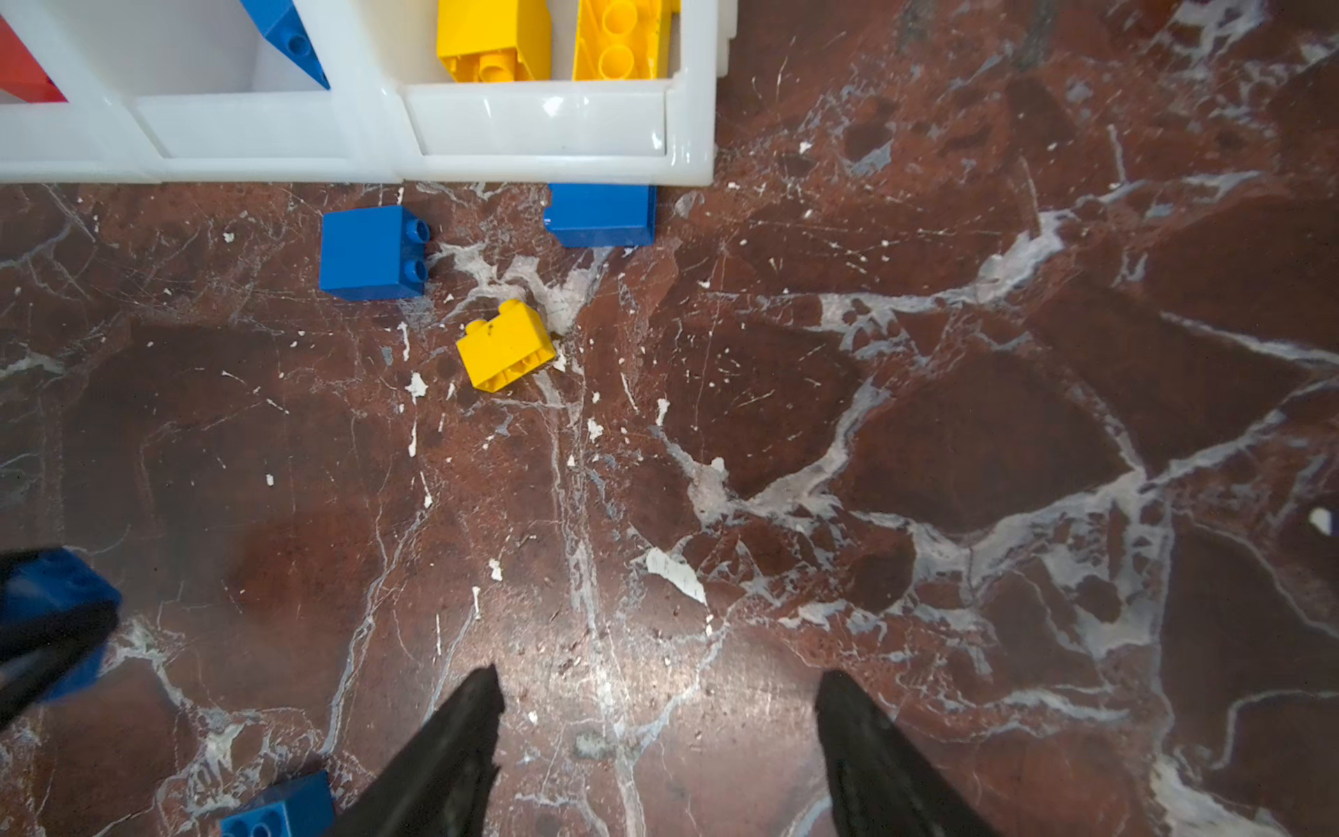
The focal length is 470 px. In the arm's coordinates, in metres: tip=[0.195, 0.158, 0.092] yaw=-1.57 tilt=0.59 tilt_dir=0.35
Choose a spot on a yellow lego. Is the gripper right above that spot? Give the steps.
Yellow lego: at (504, 347)
Spot straight below the gripper: (698, 583)
Gap right in the picture ≈ -0.072 m
Gap up in the picture ≈ 0.084 m
Picture right, in the arm's axes = (cos(yaw), sin(yaw)) = (cos(-1.57), sin(-1.57)) = (0.001, -1.000)
Picture up, in the arm's axes = (-sin(yaw), cos(yaw)) = (1.000, 0.001)
Move = gap right * picture right + gap up * picture up = -0.072 * (0.001, -1.000) + 0.084 * (1.000, 0.001) = (0.084, 0.072) m
Target = tip + move = (0.195, 0.158) + (0.084, 0.072) = (0.279, 0.230) m
Distance to move = sqrt(0.084^2 + 0.072^2) = 0.111 m
Lined up (within 0.02 m)? 0.111 >= 0.02, so no
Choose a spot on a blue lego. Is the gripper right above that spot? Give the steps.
Blue lego: at (374, 239)
Spot straight below the gripper: (698, 583)
Gap right in the picture ≈ -0.132 m
Gap up in the picture ≈ 0.129 m
Picture right, in the arm's axes = (cos(yaw), sin(yaw)) = (cos(-1.57), sin(-1.57)) = (0.001, -1.000)
Picture up, in the arm's axes = (-sin(yaw), cos(yaw)) = (1.000, 0.001)
Move = gap right * picture right + gap up * picture up = -0.132 * (0.001, -1.000) + 0.129 * (1.000, 0.001) = (0.129, 0.132) m
Target = tip + move = (0.195, 0.158) + (0.129, 0.132) = (0.324, 0.290) m
Distance to move = sqrt(0.129^2 + 0.132^2) = 0.185 m
Lined up (within 0.02 m)? 0.185 >= 0.02, so no
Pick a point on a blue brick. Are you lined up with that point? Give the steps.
Blue brick: at (290, 809)
Spot straight below the gripper: (698, 583)
Gap right in the picture ≈ -0.156 m
Gap up in the picture ≈ -0.083 m
Picture right, in the arm's axes = (cos(yaw), sin(yaw)) = (cos(-1.57), sin(-1.57)) = (0.001, -1.000)
Picture up, in the arm's axes = (-sin(yaw), cos(yaw)) = (1.000, 0.001)
Move = gap right * picture right + gap up * picture up = -0.156 * (0.001, -1.000) + (-0.083) * (1.000, 0.001) = (-0.083, 0.156) m
Target = tip + move = (0.195, 0.158) + (-0.083, 0.156) = (0.112, 0.314) m
Distance to move = sqrt((-0.083)^2 + 0.156^2) = 0.177 m
Lined up (within 0.02 m)? 0.177 >= 0.02, so no
